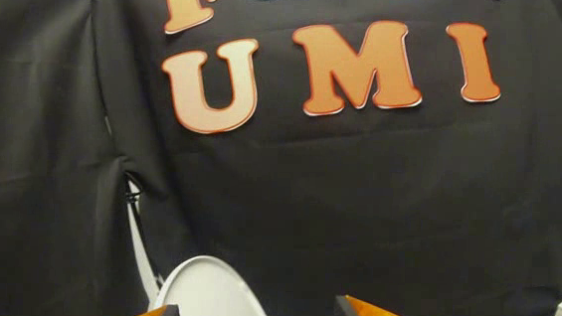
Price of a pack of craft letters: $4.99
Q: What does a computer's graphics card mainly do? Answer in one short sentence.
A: It processes and produces the images shown on the screen.
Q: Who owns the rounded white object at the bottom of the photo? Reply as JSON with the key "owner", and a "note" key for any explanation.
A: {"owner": null, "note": "The photo can't show who owns it."}
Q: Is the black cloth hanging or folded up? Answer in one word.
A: Hanging
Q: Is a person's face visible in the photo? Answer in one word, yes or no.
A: No
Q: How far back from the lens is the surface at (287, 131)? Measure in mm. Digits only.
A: 1092
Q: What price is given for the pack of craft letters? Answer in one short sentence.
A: The pack of craft letters costs $4.99.
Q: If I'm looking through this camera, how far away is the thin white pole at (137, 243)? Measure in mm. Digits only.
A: 1205
